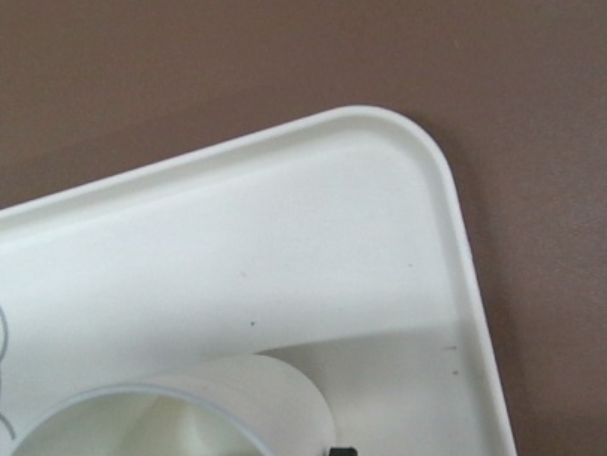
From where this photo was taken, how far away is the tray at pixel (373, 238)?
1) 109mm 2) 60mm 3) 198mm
3) 198mm
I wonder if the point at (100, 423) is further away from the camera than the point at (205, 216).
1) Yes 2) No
2) No
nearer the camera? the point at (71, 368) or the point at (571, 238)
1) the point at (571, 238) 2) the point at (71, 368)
1) the point at (571, 238)
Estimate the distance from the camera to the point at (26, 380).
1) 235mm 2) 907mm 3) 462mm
1) 235mm
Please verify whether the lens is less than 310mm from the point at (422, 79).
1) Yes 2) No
1) Yes
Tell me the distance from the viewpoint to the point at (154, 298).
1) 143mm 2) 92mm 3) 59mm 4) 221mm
4) 221mm
